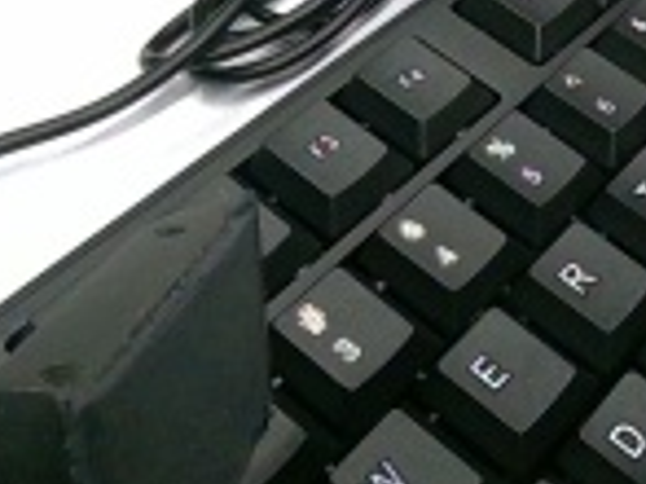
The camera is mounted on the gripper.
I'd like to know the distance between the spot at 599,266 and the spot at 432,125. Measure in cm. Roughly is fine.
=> around 3 cm
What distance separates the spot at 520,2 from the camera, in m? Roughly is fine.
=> around 0.16 m
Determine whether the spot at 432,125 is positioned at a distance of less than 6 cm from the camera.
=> no
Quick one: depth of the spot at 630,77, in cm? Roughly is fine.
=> around 15 cm
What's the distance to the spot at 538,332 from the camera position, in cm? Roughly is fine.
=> around 13 cm
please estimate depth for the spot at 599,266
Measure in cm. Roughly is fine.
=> around 13 cm
